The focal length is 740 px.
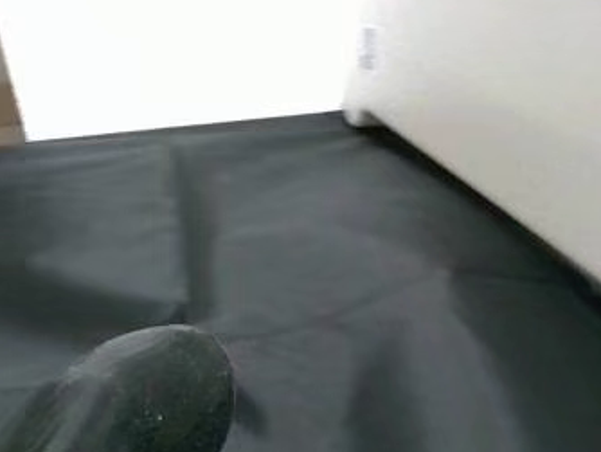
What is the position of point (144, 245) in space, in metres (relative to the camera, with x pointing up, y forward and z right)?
(-0.011, 0.397, -0.081)

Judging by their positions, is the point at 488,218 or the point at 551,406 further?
the point at 488,218

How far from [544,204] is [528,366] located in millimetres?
98

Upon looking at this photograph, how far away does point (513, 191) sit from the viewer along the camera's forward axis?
365 millimetres

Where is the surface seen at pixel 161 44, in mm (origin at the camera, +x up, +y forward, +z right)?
(134, 573, -102)

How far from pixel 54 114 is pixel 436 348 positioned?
15.81 inches

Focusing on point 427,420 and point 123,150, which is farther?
point 123,150

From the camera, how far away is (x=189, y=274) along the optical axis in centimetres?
36.3

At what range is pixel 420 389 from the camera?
26.2 cm

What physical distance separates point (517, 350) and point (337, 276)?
0.325 feet

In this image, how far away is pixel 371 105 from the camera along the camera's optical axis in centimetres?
54.7

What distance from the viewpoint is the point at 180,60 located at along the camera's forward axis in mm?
580

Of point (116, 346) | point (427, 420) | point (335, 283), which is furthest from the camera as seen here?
point (335, 283)

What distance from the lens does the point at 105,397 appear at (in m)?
0.073

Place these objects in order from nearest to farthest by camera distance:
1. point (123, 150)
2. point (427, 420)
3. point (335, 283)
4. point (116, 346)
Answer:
point (116, 346) → point (427, 420) → point (335, 283) → point (123, 150)

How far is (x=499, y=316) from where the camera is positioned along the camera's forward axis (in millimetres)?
305

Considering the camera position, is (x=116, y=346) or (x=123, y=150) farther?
(x=123, y=150)

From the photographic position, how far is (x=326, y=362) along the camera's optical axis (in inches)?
11.17

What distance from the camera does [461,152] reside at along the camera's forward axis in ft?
1.364

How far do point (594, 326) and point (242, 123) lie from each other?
369mm

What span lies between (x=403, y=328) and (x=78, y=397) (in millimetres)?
239

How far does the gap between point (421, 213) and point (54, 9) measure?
31.4 cm

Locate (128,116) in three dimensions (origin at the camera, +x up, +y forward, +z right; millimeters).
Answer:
(83, 591, -130)
